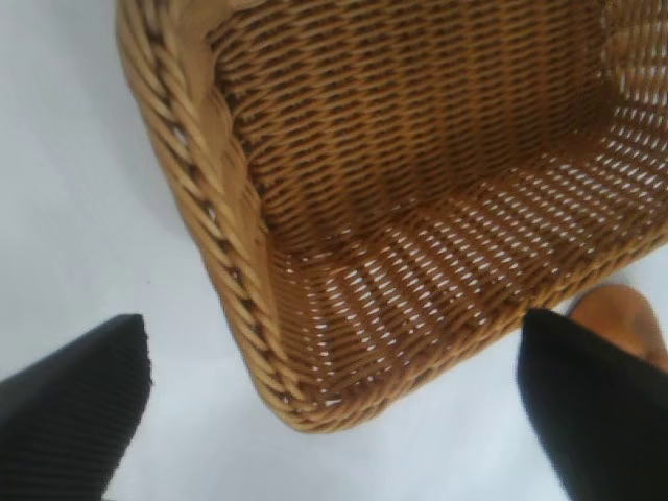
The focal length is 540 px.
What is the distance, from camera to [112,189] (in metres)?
0.23

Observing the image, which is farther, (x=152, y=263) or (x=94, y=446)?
(x=152, y=263)

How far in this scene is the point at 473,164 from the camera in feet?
1.00

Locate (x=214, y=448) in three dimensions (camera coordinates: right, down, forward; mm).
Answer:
(-76, 127, 325)

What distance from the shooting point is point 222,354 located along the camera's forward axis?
291 millimetres

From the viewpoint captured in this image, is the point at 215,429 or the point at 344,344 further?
the point at 215,429

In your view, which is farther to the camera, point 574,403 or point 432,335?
point 432,335

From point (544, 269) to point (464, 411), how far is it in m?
0.20

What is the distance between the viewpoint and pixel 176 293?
265mm

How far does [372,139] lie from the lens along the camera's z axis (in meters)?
0.27

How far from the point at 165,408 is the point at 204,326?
54mm

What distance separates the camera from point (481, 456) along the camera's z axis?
45.7cm

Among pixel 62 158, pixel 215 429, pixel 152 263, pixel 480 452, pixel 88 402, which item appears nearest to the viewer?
pixel 88 402

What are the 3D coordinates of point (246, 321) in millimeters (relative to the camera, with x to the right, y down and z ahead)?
(-33, 30, 190)

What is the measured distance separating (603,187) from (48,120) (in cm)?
27.5

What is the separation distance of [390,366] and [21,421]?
0.17 m

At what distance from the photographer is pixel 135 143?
23.1 centimetres

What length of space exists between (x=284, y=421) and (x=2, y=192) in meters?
0.14

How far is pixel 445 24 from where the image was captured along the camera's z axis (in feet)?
0.84

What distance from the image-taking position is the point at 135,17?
0.15 meters

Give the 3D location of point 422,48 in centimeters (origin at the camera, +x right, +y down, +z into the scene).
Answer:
(3.9, -9.0, 25.8)

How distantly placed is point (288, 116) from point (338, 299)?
92mm

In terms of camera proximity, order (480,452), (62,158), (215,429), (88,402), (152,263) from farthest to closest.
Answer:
(480,452) > (215,429) > (152,263) > (62,158) > (88,402)
